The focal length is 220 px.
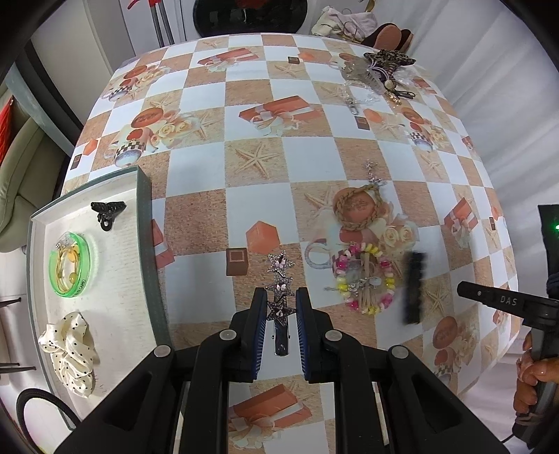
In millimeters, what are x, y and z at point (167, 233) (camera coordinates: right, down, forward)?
(-116, -5, 197)

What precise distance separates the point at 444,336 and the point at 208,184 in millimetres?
344

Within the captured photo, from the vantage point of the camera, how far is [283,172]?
227 mm

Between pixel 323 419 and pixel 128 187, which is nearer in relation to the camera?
pixel 323 419

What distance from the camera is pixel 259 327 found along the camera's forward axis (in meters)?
0.09

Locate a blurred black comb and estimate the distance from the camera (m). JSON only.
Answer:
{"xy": [412, 286], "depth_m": 0.212}

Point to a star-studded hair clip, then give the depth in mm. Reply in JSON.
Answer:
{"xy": [278, 290], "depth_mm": 133}

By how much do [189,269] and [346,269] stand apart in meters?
0.15

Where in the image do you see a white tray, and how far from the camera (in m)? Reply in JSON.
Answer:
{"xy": [115, 279], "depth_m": 0.173}

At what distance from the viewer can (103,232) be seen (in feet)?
0.60

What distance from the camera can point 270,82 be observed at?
0.27m

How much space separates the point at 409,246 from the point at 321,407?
205mm

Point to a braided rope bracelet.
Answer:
[356, 211]

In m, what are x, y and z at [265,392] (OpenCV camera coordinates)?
(-0.016, 0.148, 0.169)

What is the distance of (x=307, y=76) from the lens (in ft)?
0.92

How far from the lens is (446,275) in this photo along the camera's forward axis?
8.71 inches

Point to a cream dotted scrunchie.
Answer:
[71,351]

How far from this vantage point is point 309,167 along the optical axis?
233mm

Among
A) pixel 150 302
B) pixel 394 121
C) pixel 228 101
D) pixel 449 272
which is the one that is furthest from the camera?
pixel 394 121

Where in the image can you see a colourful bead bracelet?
(363, 275)

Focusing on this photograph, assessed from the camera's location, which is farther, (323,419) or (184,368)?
(323,419)

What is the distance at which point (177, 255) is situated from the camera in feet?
0.63

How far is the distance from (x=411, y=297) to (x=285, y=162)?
21.1cm
